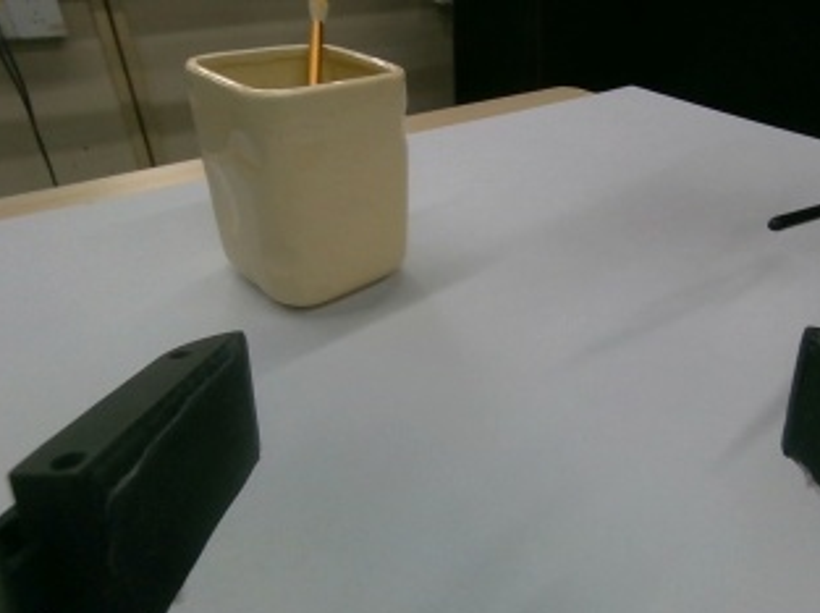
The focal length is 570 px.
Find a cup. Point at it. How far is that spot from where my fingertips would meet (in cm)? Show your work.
Where the fingertips would meet: at (513, 352), depth ≈ 11.4 cm
Cup: at (302, 142), depth ≈ 23.8 cm
Ahead = object depth − fingertip depth = 23.8 − 11.4 = 12.4 cm
Right of the fingertips ≈ -7.8 cm
Down from the fingertips ≈ -8.0 cm
Total distance = √(ahead² + right² + down²) = √(12.4² + (-7.8)² + (-8.0)²) = 16.7 cm
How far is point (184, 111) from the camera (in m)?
1.374
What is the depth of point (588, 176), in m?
0.458
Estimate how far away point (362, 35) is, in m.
1.605
